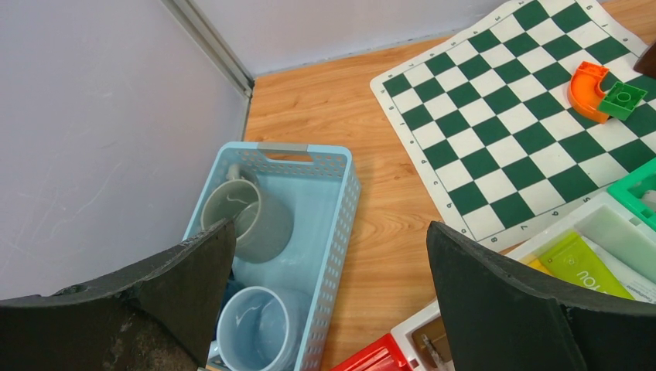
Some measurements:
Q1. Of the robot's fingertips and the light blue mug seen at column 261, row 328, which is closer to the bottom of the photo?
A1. the light blue mug seen at column 261, row 328

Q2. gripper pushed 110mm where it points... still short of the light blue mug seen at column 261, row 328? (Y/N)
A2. N

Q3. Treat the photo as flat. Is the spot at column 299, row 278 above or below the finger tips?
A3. below

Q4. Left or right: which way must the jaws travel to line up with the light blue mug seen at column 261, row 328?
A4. left

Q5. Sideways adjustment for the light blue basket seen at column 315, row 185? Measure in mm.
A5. left: 28mm

